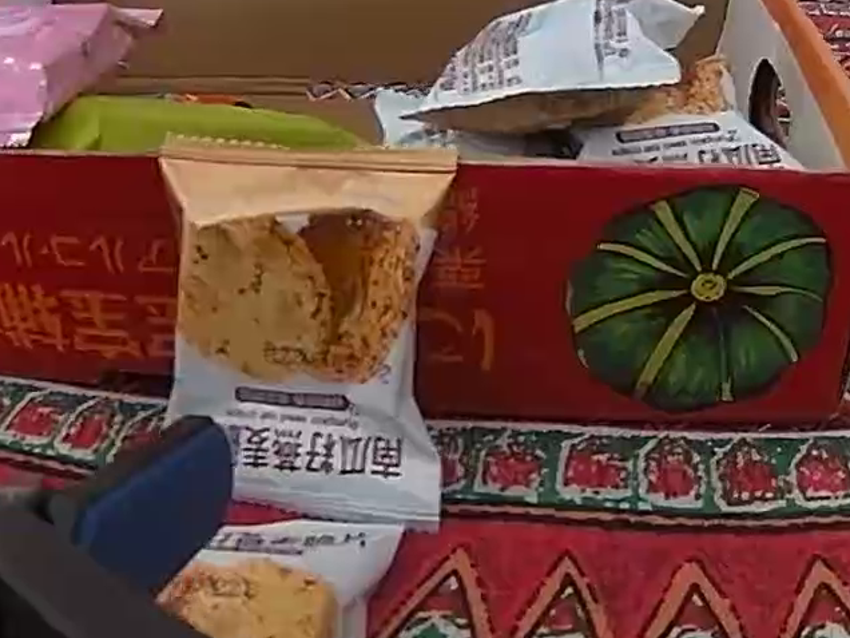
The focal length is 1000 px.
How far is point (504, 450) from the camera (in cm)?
22.6
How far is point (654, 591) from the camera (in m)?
0.187
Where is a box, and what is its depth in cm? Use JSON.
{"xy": [3, 262], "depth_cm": 22.1}
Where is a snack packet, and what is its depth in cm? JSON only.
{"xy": [306, 250], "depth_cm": 19.7}
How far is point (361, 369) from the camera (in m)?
0.204
